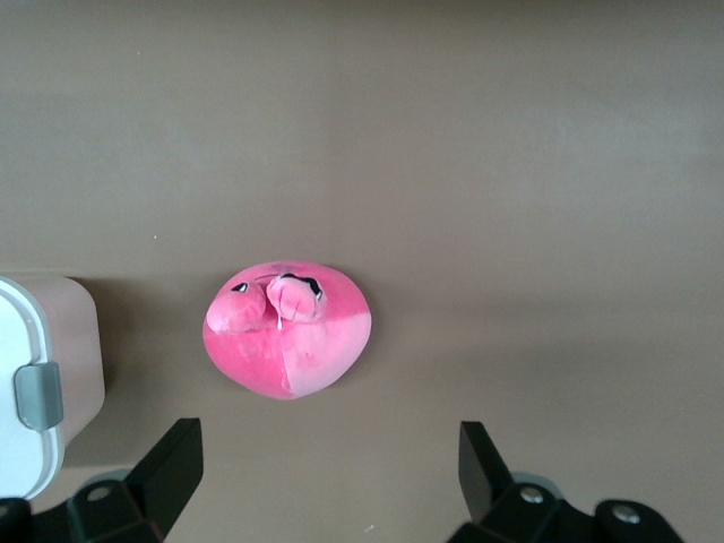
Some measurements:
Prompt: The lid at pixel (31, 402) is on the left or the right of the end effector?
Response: left

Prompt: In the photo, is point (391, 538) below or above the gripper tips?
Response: below

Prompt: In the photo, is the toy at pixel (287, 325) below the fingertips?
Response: no

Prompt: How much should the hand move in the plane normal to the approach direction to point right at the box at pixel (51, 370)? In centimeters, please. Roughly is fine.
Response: left: 29, down: 7

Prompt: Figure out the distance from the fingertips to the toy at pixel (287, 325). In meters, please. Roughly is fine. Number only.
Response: 0.27

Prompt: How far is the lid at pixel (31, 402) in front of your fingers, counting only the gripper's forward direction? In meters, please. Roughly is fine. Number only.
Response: 0.25

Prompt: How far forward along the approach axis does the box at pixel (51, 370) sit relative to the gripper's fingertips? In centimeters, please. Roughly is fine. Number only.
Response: 26

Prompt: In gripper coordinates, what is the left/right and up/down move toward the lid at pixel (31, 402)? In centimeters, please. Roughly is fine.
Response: left: 31, down: 9

